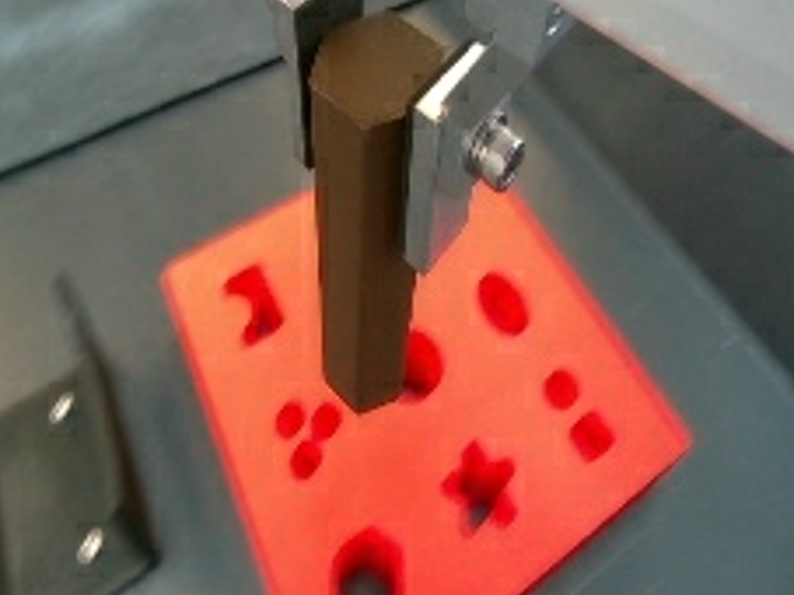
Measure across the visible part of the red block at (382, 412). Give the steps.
Actual size ≈ 23.1 cm
Edges: (245, 513), (573, 273)
Size in the image = √((573 − 245)² + (513 − 273)²) = 406 px
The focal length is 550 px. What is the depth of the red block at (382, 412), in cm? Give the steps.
Distance from the camera = focal length × actual size / size in the image = 550 × 23.1 / 406 = 31.3 cm
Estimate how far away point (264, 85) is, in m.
0.507
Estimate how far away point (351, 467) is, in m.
0.295
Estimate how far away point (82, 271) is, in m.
0.411
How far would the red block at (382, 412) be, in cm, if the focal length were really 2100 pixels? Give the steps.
Distance from the camera = focal length × actual size / size in the image = 2100 × 23.1 / 406 = 119.5 cm
